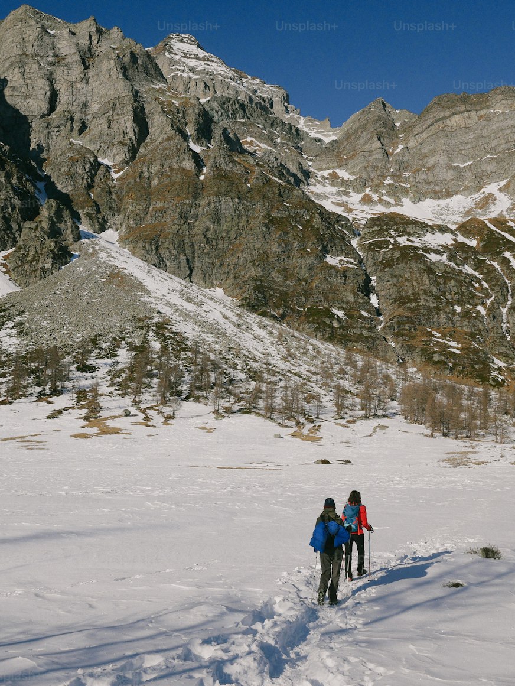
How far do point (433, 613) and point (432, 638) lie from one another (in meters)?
1.65

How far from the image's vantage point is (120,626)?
7794 millimetres

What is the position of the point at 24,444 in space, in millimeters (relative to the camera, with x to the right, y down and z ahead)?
(-31248, 13965, 57151)

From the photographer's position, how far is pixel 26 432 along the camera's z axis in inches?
2716

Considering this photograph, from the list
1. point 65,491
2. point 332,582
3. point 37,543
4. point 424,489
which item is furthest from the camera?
point 424,489

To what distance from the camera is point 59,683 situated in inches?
217

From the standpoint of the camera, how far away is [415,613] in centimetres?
958

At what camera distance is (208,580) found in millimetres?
11057

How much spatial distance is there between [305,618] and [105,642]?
429cm

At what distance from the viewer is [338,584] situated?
34.8ft

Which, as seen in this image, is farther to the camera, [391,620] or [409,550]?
[409,550]

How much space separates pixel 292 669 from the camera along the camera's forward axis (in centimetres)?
702

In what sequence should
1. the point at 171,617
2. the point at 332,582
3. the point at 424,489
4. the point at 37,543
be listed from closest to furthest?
the point at 171,617 → the point at 332,582 → the point at 37,543 → the point at 424,489

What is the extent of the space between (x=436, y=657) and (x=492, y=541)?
11.3 m

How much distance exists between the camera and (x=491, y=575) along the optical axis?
12.2m

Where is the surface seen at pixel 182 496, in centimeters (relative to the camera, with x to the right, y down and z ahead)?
(-453, 931, 2572)

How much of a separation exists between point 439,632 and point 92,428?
246 ft

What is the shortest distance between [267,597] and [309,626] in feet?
4.41

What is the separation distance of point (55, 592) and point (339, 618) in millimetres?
6326

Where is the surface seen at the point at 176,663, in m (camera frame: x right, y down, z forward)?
(-1.24, 4.92, 6.55)

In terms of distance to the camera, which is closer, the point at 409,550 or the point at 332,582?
the point at 332,582

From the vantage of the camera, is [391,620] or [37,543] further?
[37,543]

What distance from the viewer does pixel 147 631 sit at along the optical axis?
7.60 meters
